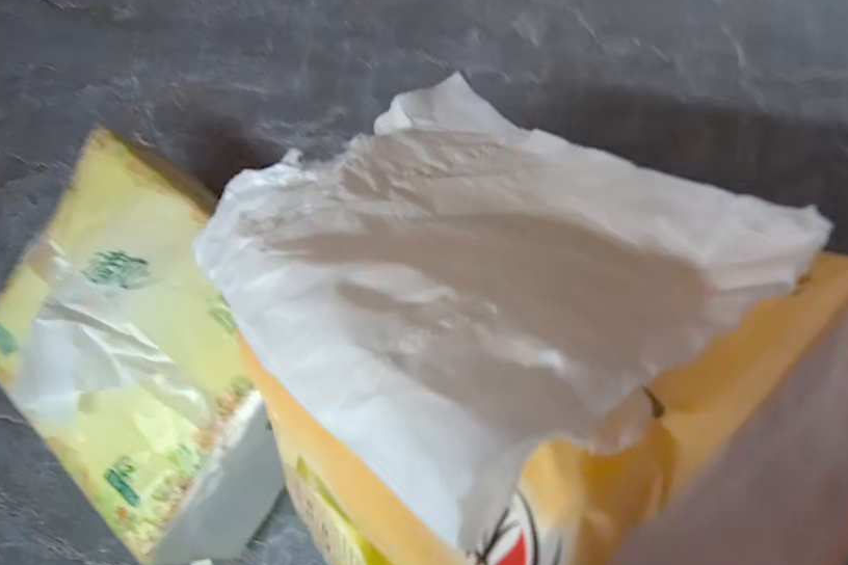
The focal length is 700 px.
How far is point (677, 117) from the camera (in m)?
0.240
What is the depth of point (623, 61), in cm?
25.1
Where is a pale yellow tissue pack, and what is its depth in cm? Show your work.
Position in the image: (105, 339)
Edge pixels: (51, 220), (272, 505)
Size in pixels = sqrt((272 - 51)^2 + (505 - 220)^2) = 361 px
Real size: about 12.2 cm
Distance = focal length * real size / size in pixels = 700 * 12.2 / 361 = 23.7 cm
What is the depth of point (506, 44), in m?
0.268
